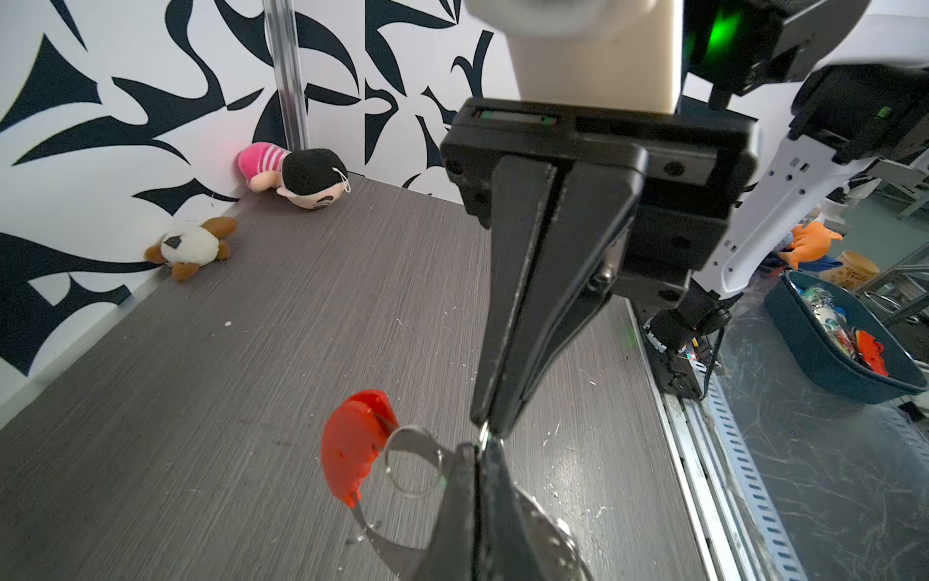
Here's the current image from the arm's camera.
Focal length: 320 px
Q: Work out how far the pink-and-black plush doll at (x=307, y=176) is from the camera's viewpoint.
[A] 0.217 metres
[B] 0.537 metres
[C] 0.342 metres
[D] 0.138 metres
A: B
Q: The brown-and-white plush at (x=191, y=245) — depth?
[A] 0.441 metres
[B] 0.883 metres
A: A
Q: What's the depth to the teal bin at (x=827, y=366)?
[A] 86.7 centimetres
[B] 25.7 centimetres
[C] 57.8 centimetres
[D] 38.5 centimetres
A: C
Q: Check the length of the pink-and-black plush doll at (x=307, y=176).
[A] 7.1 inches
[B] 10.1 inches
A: A
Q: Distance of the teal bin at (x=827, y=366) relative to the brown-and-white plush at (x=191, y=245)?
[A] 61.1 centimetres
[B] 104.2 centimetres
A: B
